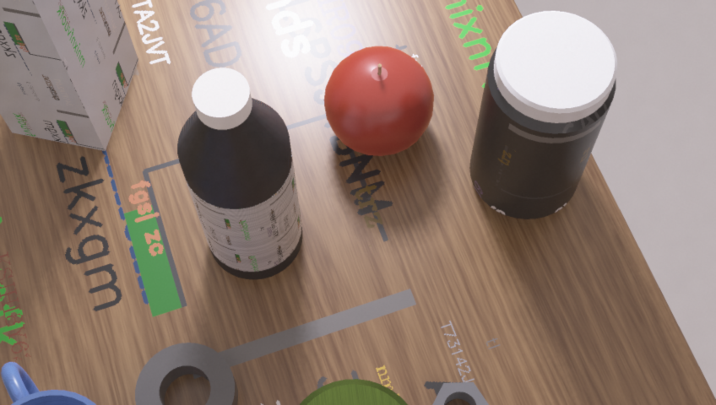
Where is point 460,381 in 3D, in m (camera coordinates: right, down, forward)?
(0.066, 0.115, 0.667)

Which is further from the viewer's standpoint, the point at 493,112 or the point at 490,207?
the point at 490,207

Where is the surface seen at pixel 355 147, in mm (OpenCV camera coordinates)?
(-2, -37, 706)

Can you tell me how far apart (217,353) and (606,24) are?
1436 millimetres

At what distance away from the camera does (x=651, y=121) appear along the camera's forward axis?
182.6 cm

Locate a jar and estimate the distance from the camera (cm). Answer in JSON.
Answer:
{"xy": [541, 113], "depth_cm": 59.0}

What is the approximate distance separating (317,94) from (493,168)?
15.9cm

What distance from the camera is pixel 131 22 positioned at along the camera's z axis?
0.789 meters

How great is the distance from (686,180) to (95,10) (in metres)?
1.325

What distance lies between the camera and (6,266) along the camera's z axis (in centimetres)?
70.4

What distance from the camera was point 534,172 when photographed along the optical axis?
0.647m

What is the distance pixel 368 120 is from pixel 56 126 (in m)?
0.220

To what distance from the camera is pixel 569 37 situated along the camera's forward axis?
606mm

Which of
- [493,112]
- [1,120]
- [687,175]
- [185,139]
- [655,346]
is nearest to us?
[185,139]

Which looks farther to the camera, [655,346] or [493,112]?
[655,346]

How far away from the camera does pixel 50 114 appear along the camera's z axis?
0.707 m

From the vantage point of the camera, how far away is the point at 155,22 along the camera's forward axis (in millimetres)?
789

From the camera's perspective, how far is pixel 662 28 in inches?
75.22
